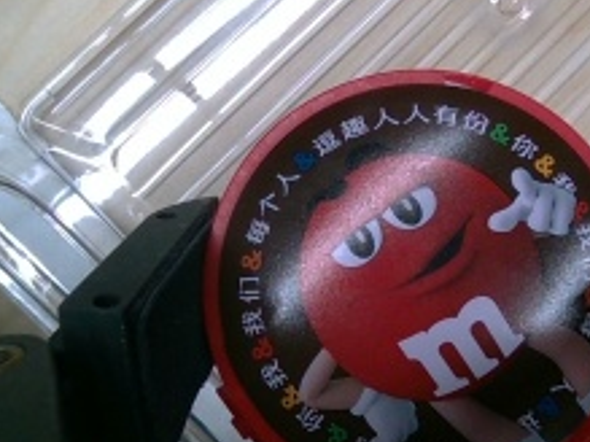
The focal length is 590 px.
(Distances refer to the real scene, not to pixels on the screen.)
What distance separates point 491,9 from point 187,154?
3.93 inches

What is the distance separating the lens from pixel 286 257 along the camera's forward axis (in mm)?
88

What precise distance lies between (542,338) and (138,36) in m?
0.145

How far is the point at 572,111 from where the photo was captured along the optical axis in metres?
0.166

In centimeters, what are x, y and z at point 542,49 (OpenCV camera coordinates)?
(7.4, -5.2, 16.8)

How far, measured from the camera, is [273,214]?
0.089 m

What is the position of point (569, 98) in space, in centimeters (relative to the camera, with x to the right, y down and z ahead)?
(8.2, -3.7, 16.7)

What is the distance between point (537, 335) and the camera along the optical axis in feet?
0.267

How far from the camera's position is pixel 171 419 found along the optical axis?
0.081m

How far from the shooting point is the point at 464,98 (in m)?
0.084

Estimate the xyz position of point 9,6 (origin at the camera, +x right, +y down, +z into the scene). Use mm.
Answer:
(-81, -61, 183)

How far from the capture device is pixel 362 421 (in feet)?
0.275

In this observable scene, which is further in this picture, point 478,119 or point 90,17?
point 90,17

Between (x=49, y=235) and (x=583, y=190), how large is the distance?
0.142 m

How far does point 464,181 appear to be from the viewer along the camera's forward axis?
84 millimetres

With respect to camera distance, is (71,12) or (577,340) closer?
(577,340)

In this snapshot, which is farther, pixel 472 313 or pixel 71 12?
pixel 71 12

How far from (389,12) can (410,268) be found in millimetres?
113

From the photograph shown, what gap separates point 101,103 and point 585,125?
0.467 feet

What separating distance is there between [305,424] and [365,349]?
0.014m

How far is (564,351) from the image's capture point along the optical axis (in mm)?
81
